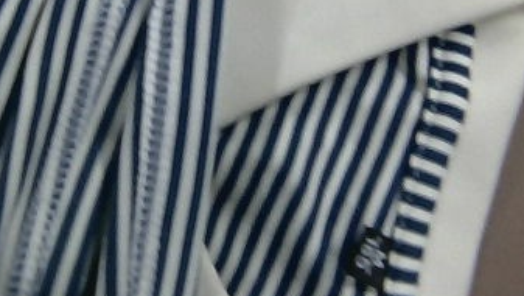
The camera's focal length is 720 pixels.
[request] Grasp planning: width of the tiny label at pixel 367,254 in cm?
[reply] 1.1cm.
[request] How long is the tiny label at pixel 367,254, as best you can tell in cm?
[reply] 1.5cm.
